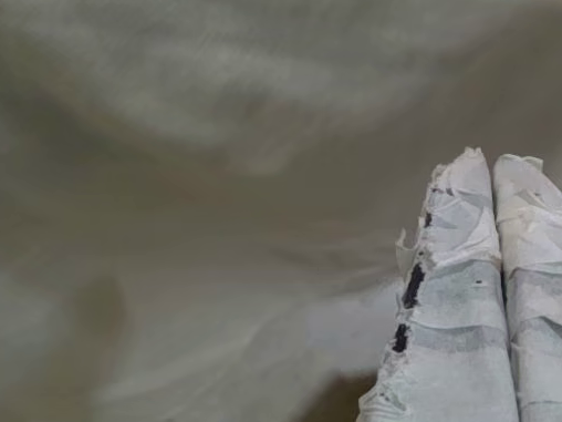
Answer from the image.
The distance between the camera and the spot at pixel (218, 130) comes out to 245 millimetres.
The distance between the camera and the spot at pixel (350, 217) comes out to 309 millimetres.
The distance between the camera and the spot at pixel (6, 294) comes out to 291 millimetres.
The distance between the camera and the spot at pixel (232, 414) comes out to 675 millimetres.
